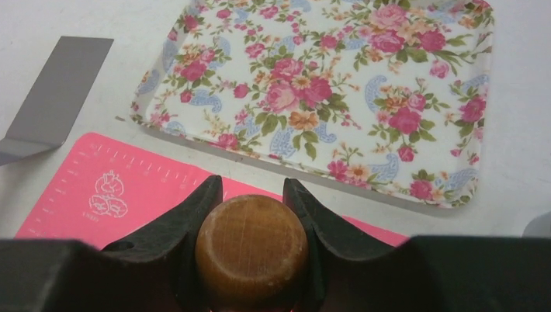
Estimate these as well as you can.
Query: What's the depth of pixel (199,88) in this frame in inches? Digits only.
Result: 12.6
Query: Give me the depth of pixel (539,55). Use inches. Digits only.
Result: 11.9
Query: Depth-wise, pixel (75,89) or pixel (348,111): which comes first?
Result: pixel (348,111)
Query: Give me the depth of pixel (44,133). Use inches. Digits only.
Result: 12.7
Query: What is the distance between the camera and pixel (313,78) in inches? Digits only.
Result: 12.3
